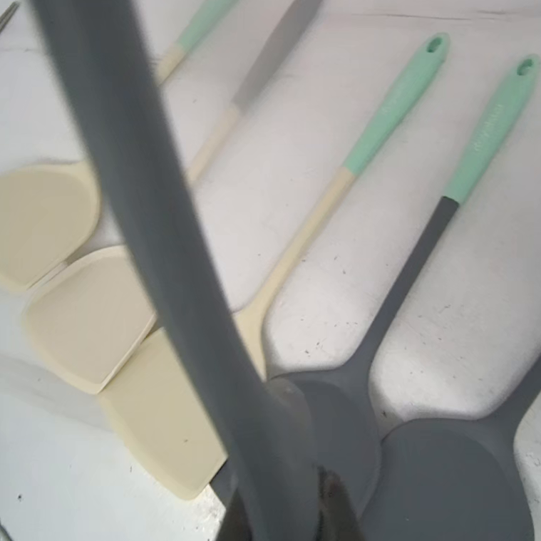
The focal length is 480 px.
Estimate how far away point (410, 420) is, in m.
0.280
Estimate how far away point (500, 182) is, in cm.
30.5
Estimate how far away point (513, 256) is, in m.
0.294
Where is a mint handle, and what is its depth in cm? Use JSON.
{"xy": [413, 82], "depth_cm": 32.5}
